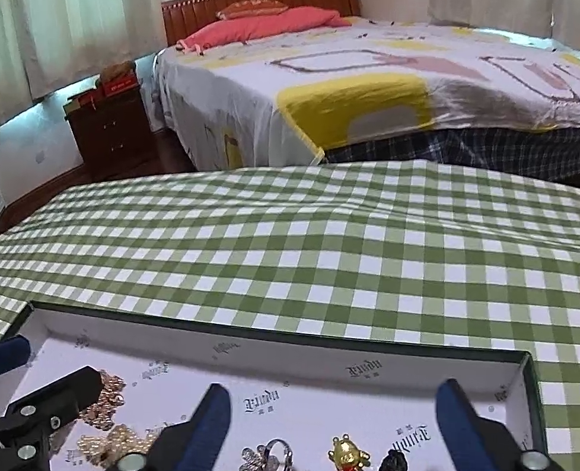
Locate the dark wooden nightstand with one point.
(109,129)
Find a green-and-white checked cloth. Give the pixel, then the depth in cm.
(462,271), 22 centimetres
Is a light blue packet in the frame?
No
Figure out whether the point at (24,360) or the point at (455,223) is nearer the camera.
point at (24,360)
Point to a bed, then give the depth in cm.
(402,87), 45 centimetres
